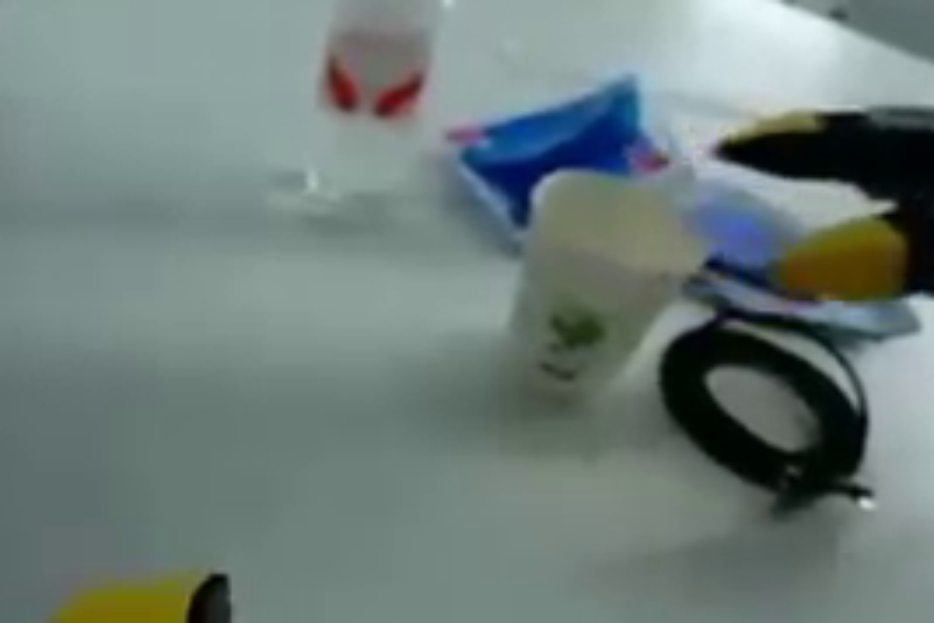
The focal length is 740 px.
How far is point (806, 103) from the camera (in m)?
0.821
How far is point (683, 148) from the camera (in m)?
0.594
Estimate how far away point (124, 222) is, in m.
0.313
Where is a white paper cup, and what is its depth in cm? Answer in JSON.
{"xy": [582, 271], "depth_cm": 28.3}
